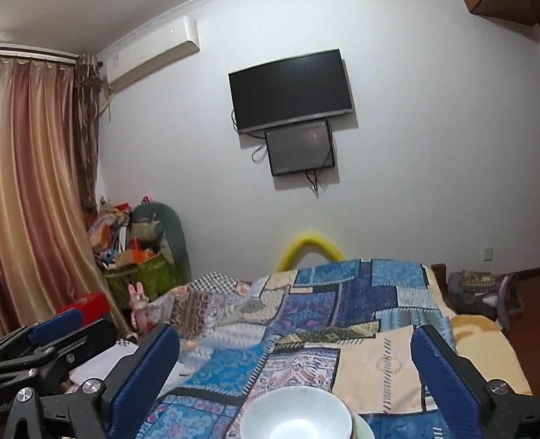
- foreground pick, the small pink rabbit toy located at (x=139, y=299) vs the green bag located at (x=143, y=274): The small pink rabbit toy
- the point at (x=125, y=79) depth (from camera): 6ft
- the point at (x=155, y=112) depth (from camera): 6ft
